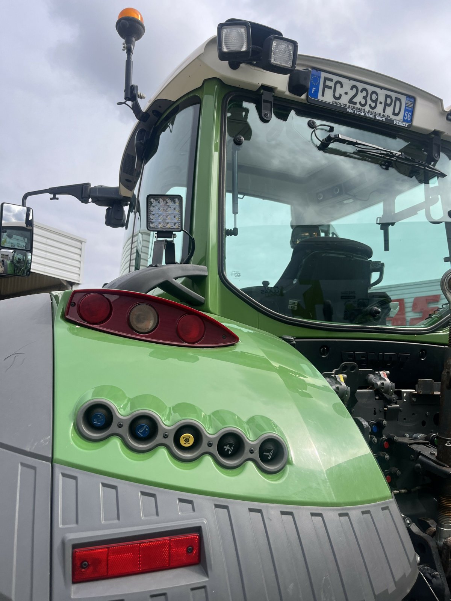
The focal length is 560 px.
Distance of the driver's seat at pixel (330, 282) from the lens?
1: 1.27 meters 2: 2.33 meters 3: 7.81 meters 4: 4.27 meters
2
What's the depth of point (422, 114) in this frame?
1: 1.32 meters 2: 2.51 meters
2
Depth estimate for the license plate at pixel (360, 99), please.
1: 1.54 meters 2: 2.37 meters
2
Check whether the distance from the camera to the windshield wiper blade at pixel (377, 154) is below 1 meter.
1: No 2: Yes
1
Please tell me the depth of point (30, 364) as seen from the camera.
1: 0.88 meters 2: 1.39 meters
2
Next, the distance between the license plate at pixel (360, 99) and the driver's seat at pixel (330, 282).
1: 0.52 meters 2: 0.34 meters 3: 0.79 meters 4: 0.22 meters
3
